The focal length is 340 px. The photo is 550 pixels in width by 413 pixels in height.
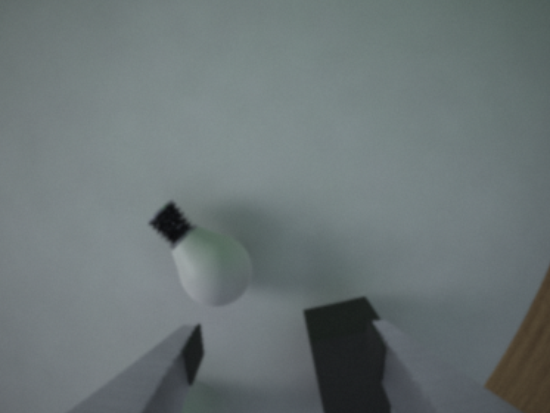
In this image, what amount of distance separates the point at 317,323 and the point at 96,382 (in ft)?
0.50

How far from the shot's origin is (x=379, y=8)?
0.509ft

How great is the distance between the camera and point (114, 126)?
163mm

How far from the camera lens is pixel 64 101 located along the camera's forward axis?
0.526ft

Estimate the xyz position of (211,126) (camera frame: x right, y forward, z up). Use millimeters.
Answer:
(-32, 163, 40)

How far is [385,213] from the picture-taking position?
0.17m

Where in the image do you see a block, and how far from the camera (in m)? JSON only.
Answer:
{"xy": [347, 370], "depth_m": 0.143}

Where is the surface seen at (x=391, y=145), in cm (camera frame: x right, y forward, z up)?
(6.0, 16.5, 3.1)

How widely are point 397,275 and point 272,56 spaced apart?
0.434ft

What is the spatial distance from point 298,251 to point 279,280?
1.9cm

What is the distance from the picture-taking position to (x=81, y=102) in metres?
0.16

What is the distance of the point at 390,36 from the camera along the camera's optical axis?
0.16 metres

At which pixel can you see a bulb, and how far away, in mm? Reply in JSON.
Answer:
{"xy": [204, 258], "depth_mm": 140}

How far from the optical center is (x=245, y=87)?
16.1cm

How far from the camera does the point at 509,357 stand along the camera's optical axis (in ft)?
3.38
